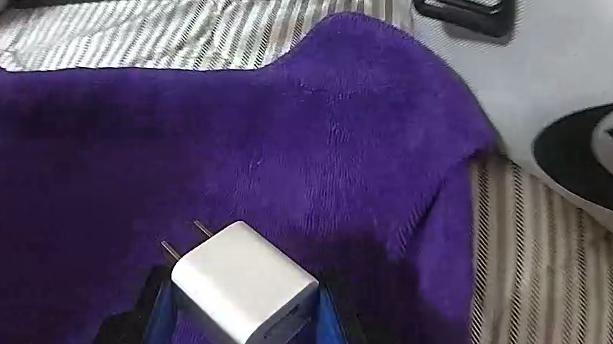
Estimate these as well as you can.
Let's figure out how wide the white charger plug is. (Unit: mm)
~35 mm

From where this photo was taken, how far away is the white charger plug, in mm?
~102 mm

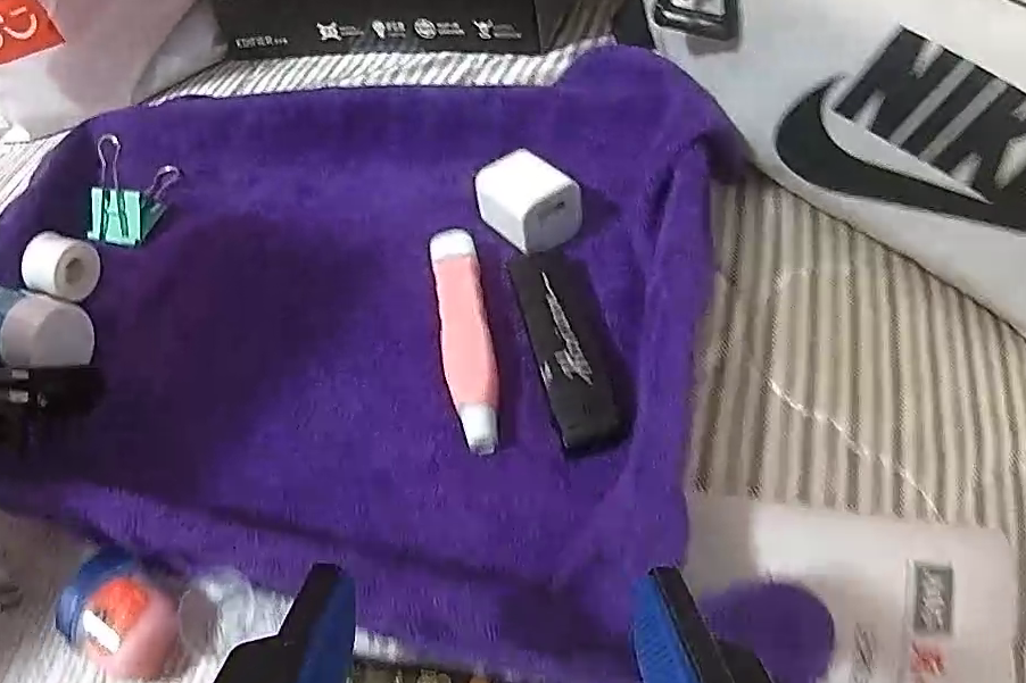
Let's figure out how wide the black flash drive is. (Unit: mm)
~24 mm

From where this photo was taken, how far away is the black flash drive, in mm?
~233 mm

